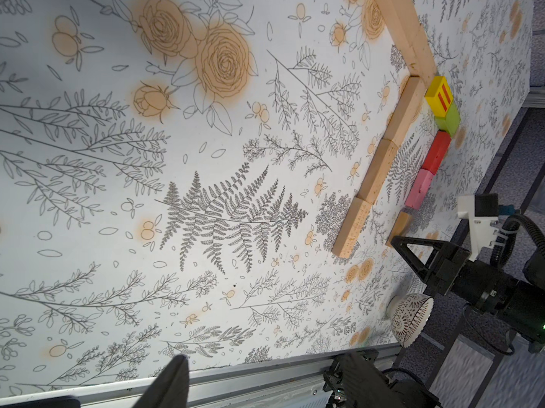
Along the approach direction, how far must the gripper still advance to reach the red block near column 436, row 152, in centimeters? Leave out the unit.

35.0

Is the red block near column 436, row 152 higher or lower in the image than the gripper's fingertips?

higher

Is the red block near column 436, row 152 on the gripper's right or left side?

right

